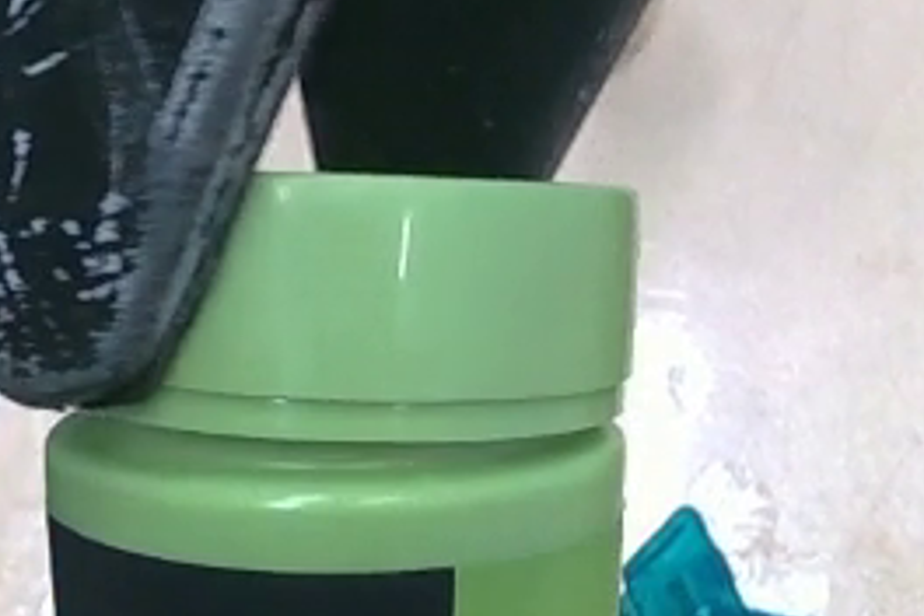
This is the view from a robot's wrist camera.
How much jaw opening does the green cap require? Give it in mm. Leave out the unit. 18
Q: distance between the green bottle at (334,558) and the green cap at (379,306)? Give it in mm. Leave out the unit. 18
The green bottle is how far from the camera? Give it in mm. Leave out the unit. 97
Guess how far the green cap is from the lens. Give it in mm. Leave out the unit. 92
